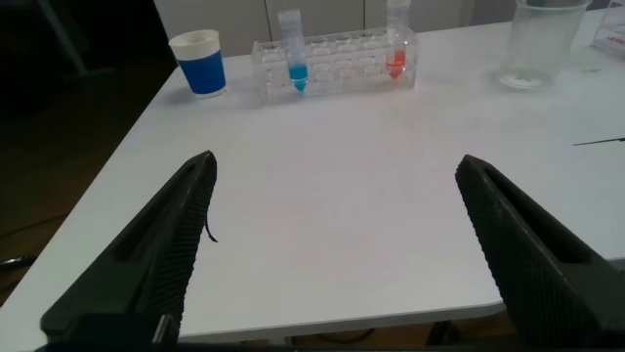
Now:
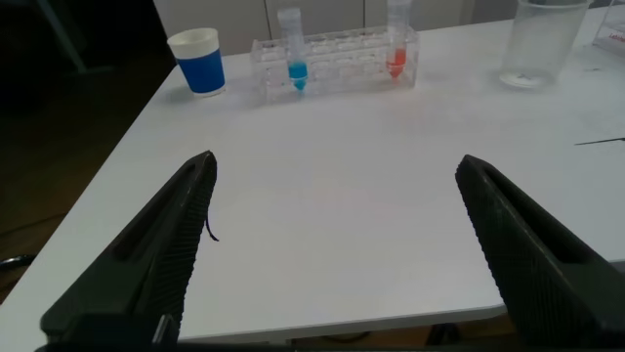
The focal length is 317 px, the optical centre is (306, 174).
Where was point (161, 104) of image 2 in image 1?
[162, 105]
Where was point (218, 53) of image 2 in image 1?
[219, 54]
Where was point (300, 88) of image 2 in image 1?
[300, 89]
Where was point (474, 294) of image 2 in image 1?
[471, 291]
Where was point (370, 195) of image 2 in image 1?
[370, 195]
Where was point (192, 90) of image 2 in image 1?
[193, 91]
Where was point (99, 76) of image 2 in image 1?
[100, 78]
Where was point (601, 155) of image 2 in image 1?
[599, 156]
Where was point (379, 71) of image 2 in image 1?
[379, 73]
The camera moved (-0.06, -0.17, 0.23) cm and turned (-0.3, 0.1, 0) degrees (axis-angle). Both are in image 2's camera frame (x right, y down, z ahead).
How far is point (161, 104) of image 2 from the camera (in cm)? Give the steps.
Match in image 1: (162, 105)
Lens distortion: small
Without the rotation = (162, 105) rotated by (0.3, -0.1, 0) degrees = (161, 103)
Disparity in y = 103 − 104 = -1 px, too small to triangulate
Depth ≈ 52.0 cm
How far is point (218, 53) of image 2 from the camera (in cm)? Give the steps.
Match in image 1: (219, 54)
Lens distortion: small
Without the rotation = (219, 54) rotated by (0.3, -0.1, 0) degrees = (218, 52)
Disparity in y = 52 − 53 = -1 px, too small to triangulate
Depth ≈ 49.4 cm
